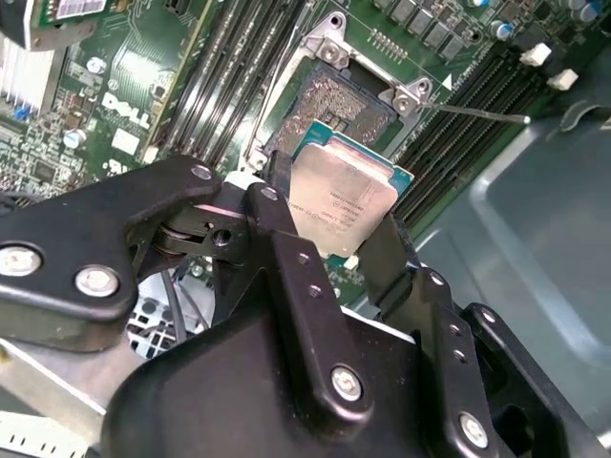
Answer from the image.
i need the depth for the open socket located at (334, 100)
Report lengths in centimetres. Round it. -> Around 20 centimetres.
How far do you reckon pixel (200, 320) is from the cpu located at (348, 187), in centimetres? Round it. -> Estimated: 21 centimetres.
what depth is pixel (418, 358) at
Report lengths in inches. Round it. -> Somewhere near 3 inches.
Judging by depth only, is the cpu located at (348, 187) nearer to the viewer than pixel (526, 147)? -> yes
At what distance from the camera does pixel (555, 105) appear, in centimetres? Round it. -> About 20 centimetres from the camera.
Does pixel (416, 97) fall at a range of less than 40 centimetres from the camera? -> yes
